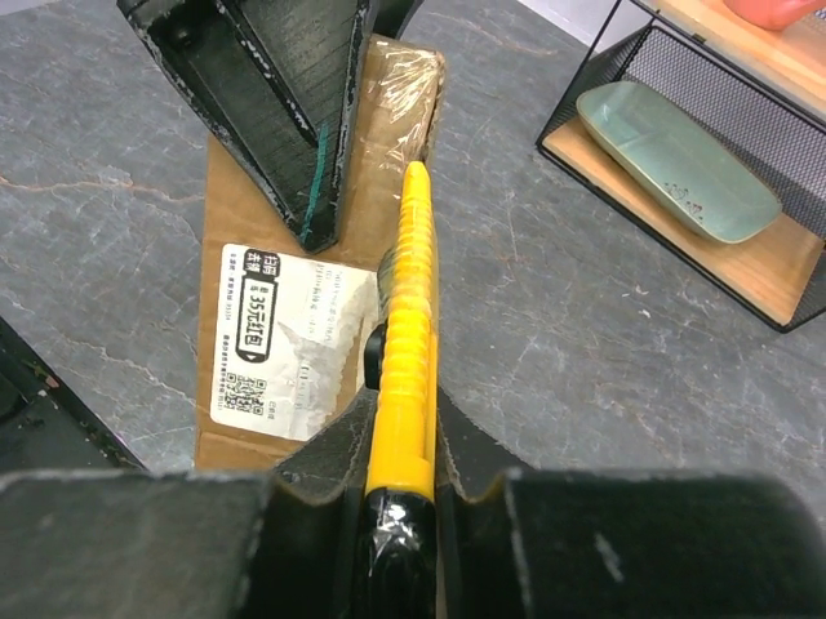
Input: How far from the camera would you say the small white label is in cm? Return JSON.
Output: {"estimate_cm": 18.4}
Input: What gripper opening do I need for the small white label in cm? Return JSON.
Output: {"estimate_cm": 4.9}
Input: How much distance lies between the cardboard box at <403, 78> and the small white label at <293, 312>, point to point in cm? Return JSON.
Output: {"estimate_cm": 8.8}
